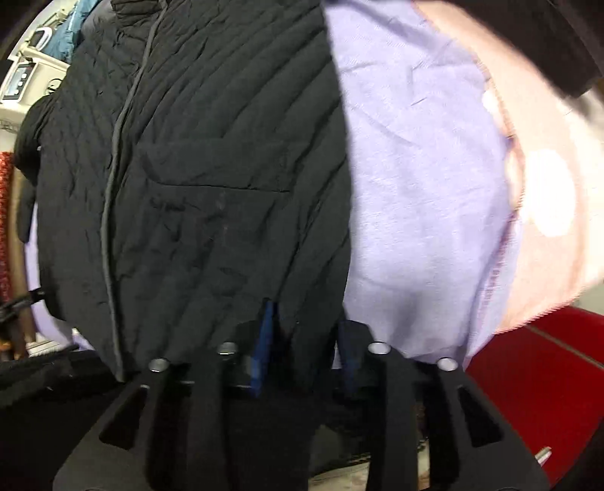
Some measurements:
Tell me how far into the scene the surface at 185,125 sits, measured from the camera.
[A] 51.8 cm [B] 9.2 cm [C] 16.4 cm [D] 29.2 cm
C
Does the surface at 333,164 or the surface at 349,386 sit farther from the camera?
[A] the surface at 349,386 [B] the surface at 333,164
B
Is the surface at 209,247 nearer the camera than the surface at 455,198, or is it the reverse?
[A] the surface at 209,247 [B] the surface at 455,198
B
